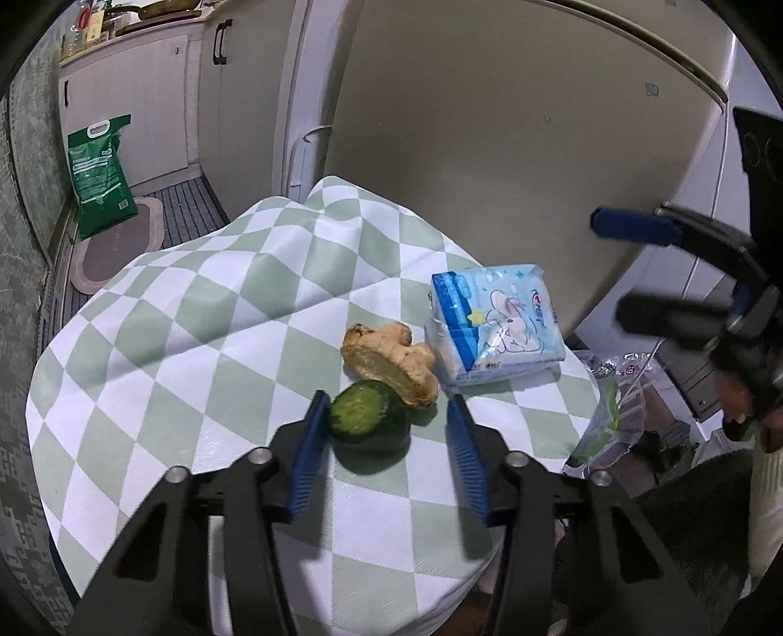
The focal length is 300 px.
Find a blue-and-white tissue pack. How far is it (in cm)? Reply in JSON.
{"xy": [495, 328], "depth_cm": 13.8}
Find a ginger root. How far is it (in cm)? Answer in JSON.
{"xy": [391, 362], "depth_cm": 12.3}
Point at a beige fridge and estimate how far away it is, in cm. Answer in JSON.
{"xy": [489, 122], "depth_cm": 21.0}
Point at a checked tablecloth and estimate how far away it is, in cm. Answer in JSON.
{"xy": [195, 342], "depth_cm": 12.0}
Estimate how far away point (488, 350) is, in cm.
13.5
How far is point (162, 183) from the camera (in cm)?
89.1
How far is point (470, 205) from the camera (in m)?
0.272
